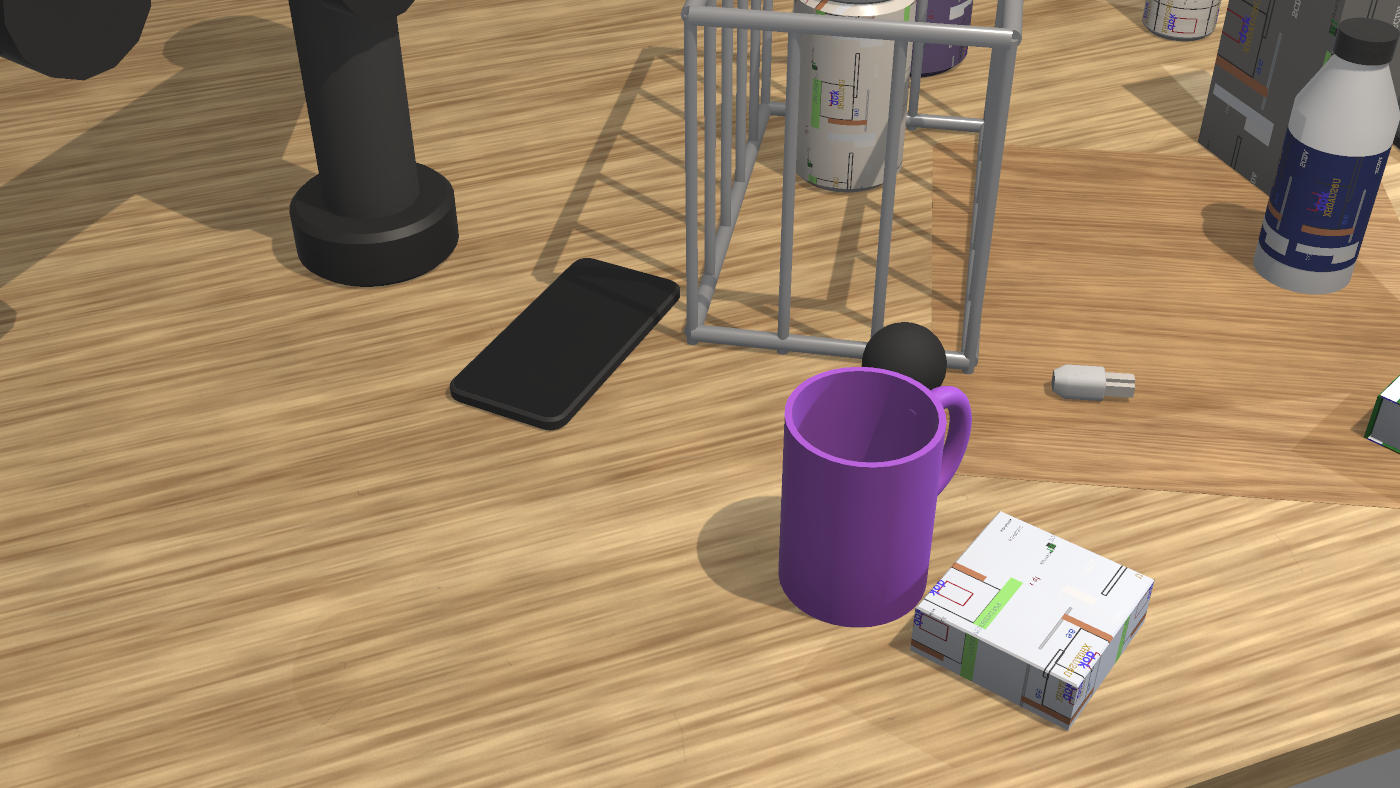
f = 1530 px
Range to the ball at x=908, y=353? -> It's 75.4cm away.
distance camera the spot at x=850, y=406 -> 66.7cm, roughly.
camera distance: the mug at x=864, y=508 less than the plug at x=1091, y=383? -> Yes
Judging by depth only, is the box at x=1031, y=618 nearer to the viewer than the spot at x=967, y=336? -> Yes
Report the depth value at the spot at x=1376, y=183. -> Somewhere near 82.6cm.
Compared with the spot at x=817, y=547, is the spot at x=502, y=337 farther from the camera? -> Yes
